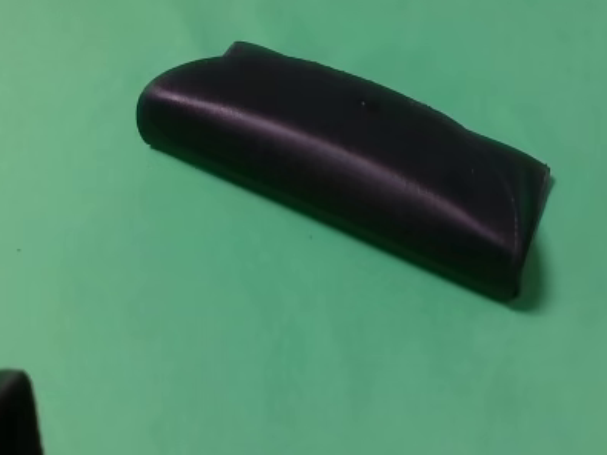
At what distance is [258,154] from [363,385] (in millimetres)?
99

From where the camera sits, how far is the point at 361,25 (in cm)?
43.8

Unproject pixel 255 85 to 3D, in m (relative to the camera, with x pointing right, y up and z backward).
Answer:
(-0.019, 0.058, -0.380)

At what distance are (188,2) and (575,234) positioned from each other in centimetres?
21.0

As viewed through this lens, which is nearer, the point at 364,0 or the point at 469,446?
the point at 469,446

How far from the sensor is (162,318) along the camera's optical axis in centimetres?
35.8

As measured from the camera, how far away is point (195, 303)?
1.186 feet

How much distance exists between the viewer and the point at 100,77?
419 mm

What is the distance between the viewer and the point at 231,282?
366 millimetres

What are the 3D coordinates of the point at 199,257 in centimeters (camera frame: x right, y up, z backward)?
(-4.1, -1.2, -37.2)

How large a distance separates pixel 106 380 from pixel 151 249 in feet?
0.18

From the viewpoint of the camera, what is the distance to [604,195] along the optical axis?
0.39m

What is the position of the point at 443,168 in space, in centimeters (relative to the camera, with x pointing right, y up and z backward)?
(5.4, 2.3, -35.6)

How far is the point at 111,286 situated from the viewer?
1.197 feet

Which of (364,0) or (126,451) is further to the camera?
(364,0)

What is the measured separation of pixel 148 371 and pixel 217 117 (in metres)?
0.10

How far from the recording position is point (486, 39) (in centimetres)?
43.5

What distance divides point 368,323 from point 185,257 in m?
0.08

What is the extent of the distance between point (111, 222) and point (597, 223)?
0.20 meters

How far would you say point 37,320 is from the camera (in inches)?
14.09
